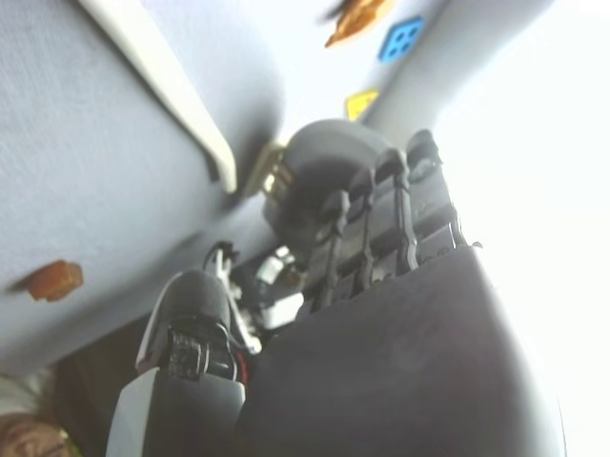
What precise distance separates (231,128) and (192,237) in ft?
0.851

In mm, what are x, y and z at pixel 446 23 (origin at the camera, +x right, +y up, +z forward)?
(143, 247, 354)

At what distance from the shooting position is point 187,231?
470 mm

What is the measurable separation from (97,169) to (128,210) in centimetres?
8.5

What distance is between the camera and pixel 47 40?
149 millimetres

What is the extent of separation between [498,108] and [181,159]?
1.295 ft

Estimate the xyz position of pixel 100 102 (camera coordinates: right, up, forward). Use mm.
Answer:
(-144, 88, 198)

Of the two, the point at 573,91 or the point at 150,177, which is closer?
the point at 150,177

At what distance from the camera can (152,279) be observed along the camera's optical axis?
563mm

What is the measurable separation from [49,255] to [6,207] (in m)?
0.103

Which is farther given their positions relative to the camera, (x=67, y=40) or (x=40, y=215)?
(x=40, y=215)

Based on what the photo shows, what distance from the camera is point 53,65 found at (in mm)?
161

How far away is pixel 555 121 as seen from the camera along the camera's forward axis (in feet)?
1.279

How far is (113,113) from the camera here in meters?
0.212

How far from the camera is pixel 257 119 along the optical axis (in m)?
0.317

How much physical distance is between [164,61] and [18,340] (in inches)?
18.75

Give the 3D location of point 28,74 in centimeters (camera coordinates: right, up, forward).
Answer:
(-15.5, 8.6, 15.8)

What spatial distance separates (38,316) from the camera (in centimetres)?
39.9

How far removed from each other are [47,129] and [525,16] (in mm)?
439

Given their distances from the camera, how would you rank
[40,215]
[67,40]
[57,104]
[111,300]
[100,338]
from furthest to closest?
1. [100,338]
2. [111,300]
3. [40,215]
4. [57,104]
5. [67,40]

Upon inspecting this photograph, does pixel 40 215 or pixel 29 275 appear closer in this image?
pixel 40 215

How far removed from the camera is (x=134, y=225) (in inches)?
14.21

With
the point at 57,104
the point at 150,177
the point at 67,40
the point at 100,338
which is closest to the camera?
the point at 67,40
